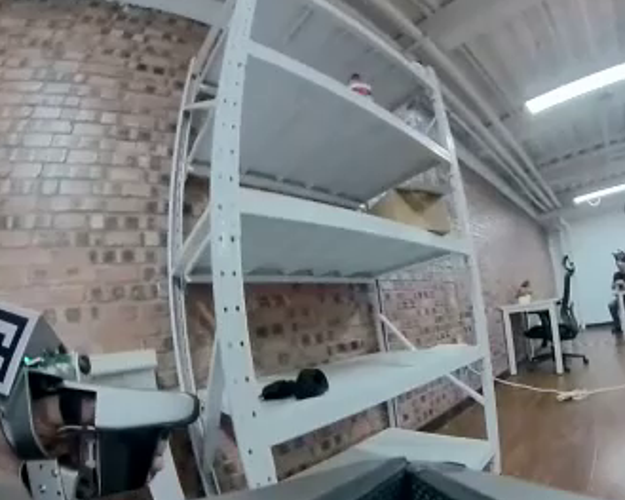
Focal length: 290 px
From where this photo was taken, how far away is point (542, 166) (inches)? 137.8 in
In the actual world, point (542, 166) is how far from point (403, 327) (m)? 3.915 m
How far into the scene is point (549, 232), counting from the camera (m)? 4.283 m
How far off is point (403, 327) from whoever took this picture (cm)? 160.4 cm
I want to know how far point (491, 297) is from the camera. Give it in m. 2.404 m
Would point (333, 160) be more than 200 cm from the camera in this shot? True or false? false
